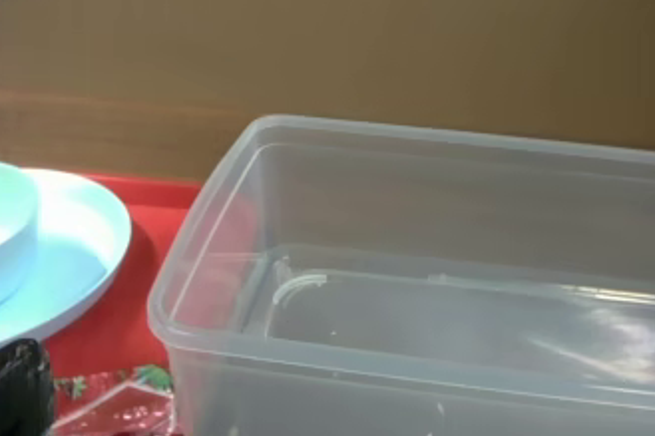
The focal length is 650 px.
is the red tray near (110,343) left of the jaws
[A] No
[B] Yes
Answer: [B]
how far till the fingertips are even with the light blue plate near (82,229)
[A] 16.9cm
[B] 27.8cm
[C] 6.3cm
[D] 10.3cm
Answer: [B]
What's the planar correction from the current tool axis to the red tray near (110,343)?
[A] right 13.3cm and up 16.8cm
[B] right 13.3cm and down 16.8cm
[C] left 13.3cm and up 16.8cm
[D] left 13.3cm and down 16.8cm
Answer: [D]
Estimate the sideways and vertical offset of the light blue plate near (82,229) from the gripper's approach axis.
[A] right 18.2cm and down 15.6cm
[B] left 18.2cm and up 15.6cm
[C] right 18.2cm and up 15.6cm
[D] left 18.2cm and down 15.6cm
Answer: [D]
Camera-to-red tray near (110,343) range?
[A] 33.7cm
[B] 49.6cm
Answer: [A]
